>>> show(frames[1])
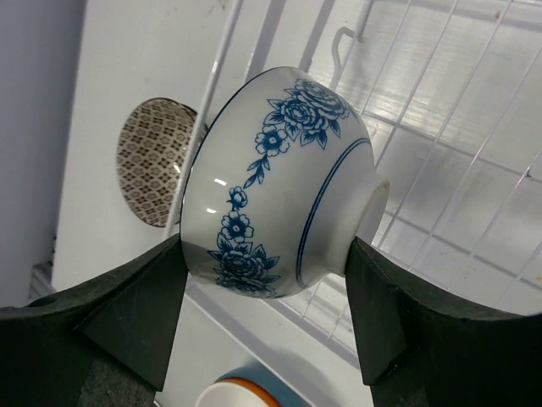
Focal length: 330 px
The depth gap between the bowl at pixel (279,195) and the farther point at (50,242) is 51 cm.
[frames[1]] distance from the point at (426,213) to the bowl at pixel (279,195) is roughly 18 cm
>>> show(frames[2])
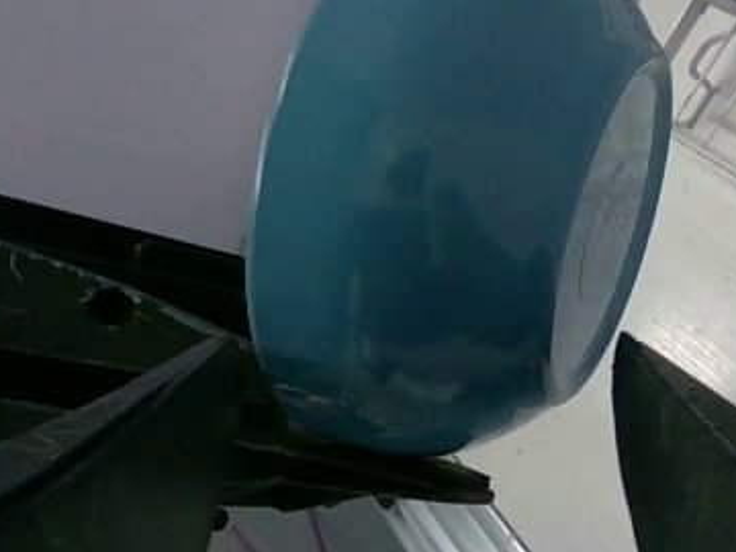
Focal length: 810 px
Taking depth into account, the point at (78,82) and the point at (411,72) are 73 cm apart.
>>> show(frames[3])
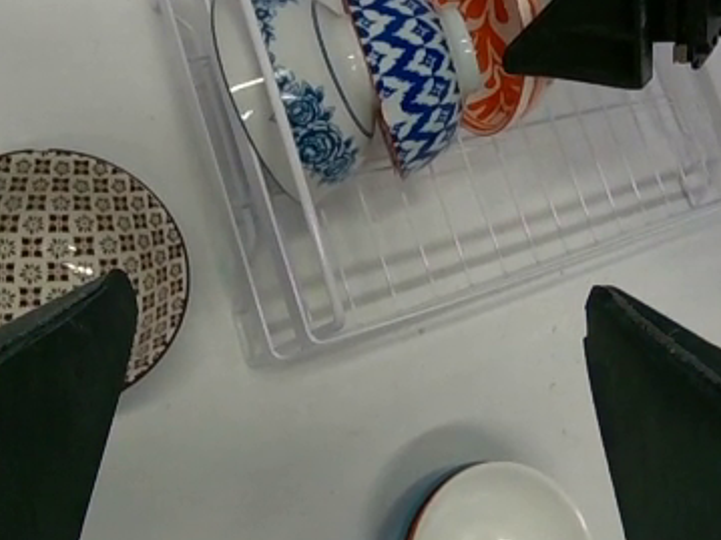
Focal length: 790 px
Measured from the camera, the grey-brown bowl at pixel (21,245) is 39 cm away.
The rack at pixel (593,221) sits 58 cm from the camera.
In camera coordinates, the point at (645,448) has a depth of 11 cm.
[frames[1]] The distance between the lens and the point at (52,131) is 55 cm.
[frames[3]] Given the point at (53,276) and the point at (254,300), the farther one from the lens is the point at (254,300).
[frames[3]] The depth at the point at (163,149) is 46 cm.
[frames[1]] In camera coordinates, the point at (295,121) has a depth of 12 cm.
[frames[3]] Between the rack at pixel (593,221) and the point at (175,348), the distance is 32 cm.
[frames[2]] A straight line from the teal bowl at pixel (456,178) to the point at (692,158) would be 43 cm long.
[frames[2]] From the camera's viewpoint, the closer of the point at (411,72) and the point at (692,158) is the point at (411,72).
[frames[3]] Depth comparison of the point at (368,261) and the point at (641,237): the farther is the point at (641,237).
